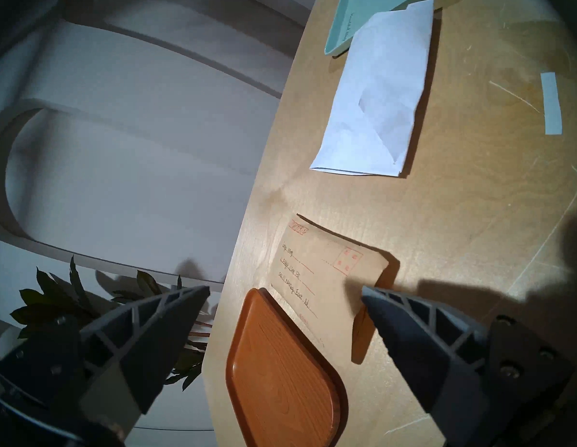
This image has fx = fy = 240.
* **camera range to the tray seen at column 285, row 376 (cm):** 24.0
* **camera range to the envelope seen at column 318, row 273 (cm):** 20.3
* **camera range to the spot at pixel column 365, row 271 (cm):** 16.4
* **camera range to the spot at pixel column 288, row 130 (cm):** 43.2
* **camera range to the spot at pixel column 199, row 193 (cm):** 148.3
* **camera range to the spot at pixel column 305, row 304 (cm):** 21.4
